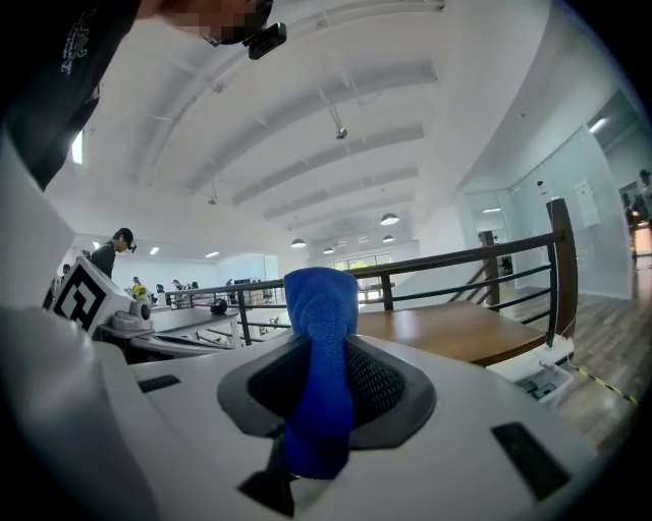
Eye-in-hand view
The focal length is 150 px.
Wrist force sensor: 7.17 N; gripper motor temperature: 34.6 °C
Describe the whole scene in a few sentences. A fisheye view shows a bright indoor space with a high white ceiling, hanging lamps and a dark railing beside a brown wooden surface. In the foreground, a blue fabric-like item stands upright over a pale surface with a dark mesh area. Someone in dark clothing leans in at the upper left, and a person in a dark cap stands further back on the left.
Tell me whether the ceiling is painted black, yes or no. No, it is white.
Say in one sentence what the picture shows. The picture shows a blue fabric-like item in front of a dark railing in a large white room with people on the left.
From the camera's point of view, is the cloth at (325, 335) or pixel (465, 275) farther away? pixel (465, 275)
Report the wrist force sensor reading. The wrist force sensor reads 7.17 N.
